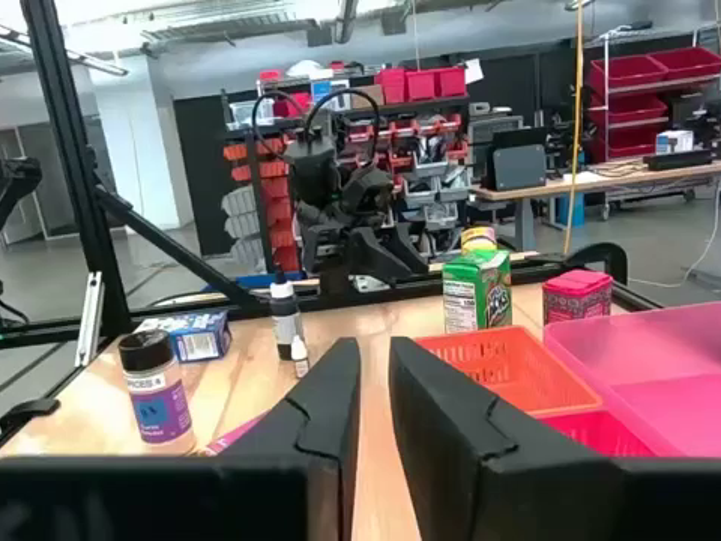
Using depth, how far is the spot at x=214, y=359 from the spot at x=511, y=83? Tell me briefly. Roughly 4499 millimeters.
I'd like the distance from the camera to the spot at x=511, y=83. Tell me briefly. Close to 4454 millimeters.
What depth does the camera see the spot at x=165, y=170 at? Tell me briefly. About 4875 millimeters from the camera.
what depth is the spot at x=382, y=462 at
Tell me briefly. Roughly 393 millimeters from the viewpoint.
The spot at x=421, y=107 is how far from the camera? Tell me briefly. Looks like 2210 millimeters.
